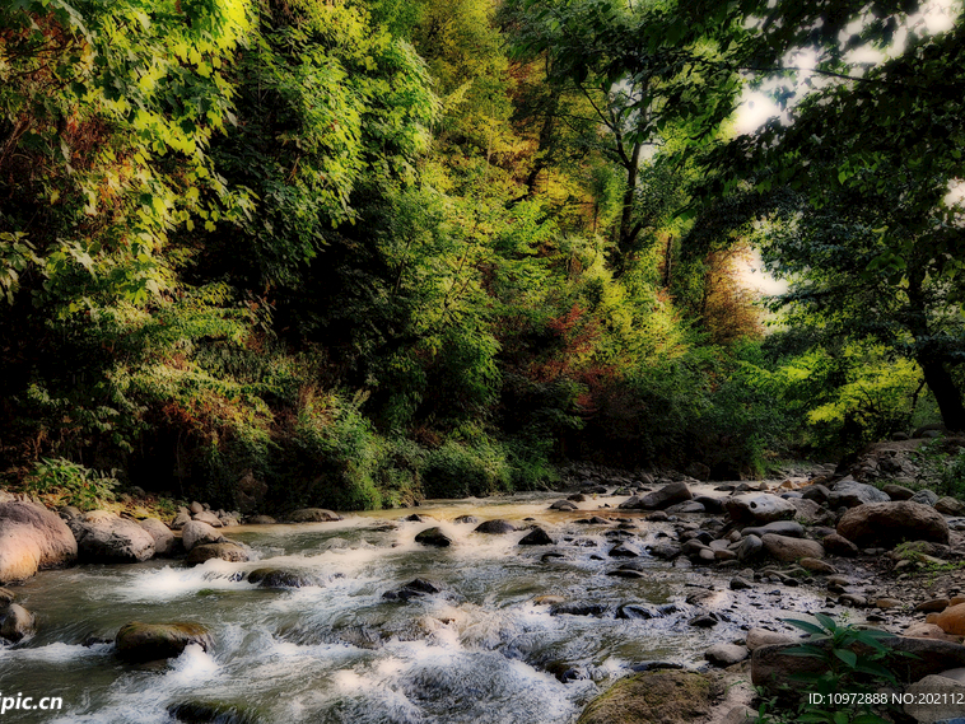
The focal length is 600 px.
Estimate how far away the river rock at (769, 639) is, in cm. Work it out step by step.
Endpoints: (747, 648), (794, 638)
Actual size ≈ 27.3 cm
Apparent size = √((794 − 747)² + (648 − 638)²) = 48 px
Depth = focal length × actual size ÷ apparent size = 600 × 27.3 ÷ 48 = 341.2 cm
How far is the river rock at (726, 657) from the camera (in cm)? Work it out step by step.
Endpoints: (704, 655), (748, 655)
Actual size ≈ 26.7 cm
Apparent size = 748 − 704 = 44 px
Depth = focal length × actual size ÷ apparent size = 600 × 26.7 ÷ 44 = 364.1 cm
